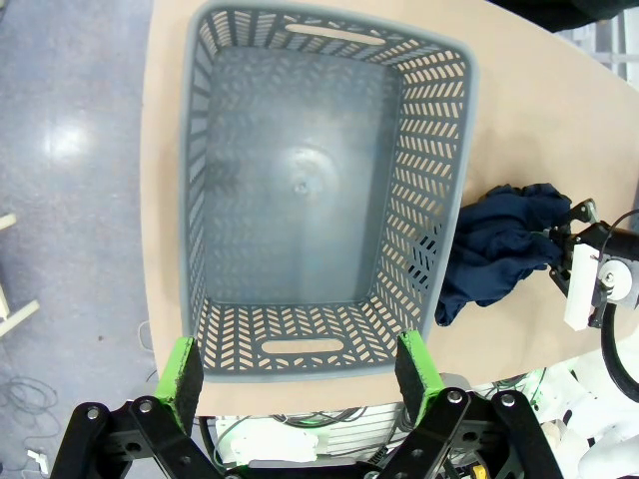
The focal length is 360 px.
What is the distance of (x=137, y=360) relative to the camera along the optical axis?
4.462 ft

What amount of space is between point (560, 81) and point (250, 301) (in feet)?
1.735

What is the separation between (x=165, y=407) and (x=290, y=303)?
333mm

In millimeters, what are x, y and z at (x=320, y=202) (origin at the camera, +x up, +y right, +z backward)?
(43, 1, -388)

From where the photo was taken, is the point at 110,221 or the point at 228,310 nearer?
the point at 228,310

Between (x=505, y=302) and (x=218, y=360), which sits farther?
(x=505, y=302)

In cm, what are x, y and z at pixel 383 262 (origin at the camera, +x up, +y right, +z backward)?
(-2.4, 7.4, -41.6)

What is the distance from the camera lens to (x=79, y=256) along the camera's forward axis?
1.161 metres

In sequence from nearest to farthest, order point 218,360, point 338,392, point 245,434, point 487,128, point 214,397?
point 218,360 → point 487,128 → point 214,397 → point 338,392 → point 245,434

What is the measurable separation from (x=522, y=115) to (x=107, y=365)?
5.482 feet

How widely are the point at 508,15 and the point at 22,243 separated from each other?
161.8 cm

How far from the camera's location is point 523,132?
1.389 feet

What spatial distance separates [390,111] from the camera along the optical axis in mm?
370

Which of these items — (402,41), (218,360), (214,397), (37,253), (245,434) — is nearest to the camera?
(402,41)

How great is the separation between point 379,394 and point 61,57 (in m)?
1.377

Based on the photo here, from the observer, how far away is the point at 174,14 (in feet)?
0.945

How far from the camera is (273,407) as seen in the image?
48.1cm

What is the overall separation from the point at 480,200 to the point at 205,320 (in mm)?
367

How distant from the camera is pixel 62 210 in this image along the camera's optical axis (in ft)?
3.572

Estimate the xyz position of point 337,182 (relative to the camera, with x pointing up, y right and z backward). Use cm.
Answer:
(6.4, 2.0, -38.4)

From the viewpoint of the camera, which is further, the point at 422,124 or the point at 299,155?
the point at 299,155

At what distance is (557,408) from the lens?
2.544ft

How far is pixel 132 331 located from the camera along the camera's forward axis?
4.303 ft
